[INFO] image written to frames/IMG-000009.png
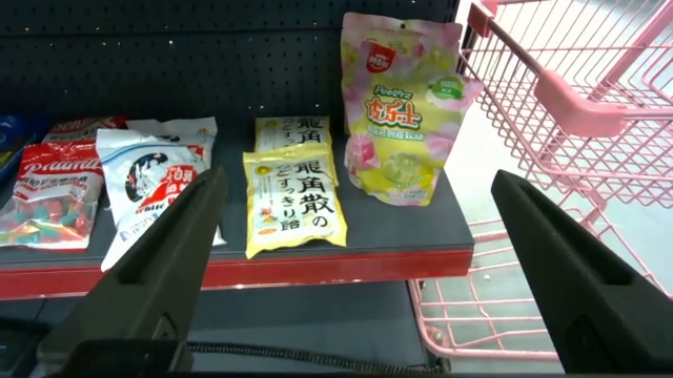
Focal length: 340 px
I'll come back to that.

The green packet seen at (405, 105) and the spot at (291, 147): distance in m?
0.200m
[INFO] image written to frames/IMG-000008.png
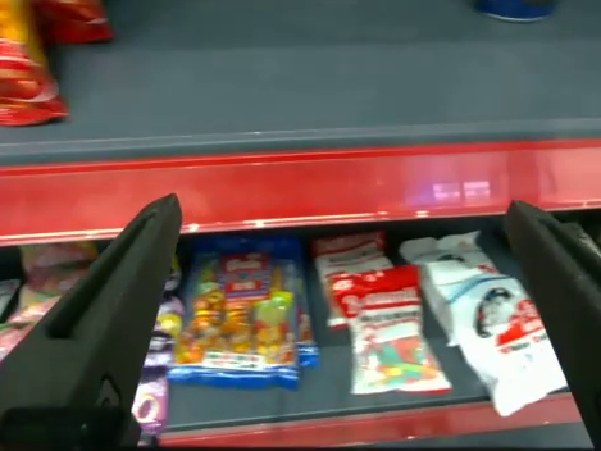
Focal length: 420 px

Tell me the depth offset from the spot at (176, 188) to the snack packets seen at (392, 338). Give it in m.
0.325m
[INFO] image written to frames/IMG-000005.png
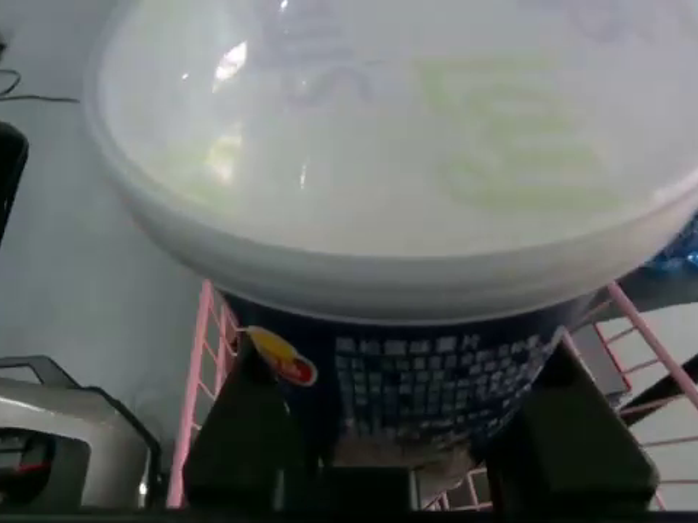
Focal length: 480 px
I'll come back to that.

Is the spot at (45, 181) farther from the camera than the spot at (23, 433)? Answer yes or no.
Yes
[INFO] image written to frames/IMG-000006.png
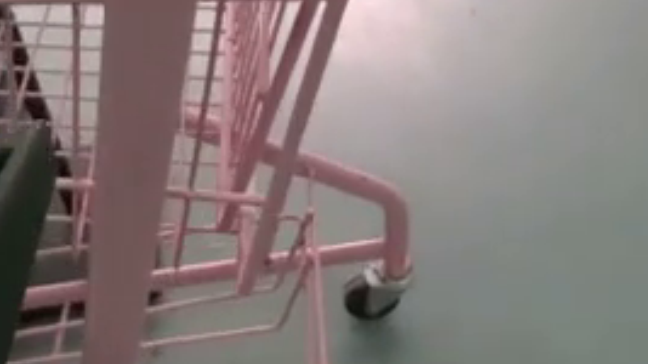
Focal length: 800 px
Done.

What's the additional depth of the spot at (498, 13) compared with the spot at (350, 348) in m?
0.448m
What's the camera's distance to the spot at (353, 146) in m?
1.232m
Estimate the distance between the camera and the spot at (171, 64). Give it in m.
0.260m
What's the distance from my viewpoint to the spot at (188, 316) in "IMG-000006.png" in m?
0.970m
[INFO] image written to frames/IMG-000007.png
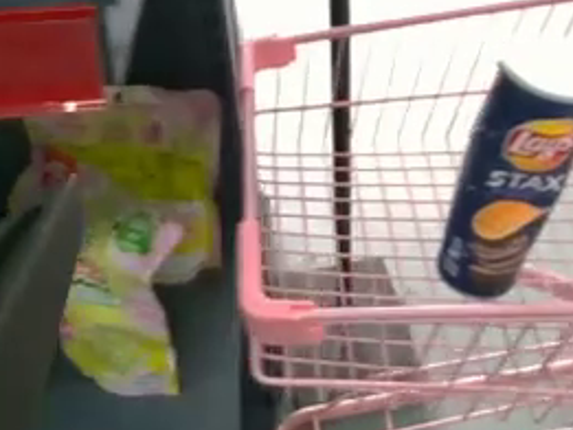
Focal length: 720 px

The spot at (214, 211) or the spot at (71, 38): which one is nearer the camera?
The spot at (71, 38)
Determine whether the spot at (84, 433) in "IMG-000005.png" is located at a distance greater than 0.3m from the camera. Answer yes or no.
Yes
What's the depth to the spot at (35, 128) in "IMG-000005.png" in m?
1.321m
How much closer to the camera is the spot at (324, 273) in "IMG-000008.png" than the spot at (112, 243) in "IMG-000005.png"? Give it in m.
0.505m
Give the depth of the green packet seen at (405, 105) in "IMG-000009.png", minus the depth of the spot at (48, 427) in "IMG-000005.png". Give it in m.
-0.310m
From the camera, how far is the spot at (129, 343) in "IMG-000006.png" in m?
0.396m
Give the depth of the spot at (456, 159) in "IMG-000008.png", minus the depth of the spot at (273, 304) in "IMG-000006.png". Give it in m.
-0.768m
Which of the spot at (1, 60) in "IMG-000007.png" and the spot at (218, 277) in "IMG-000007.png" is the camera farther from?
The spot at (218, 277) in "IMG-000007.png"
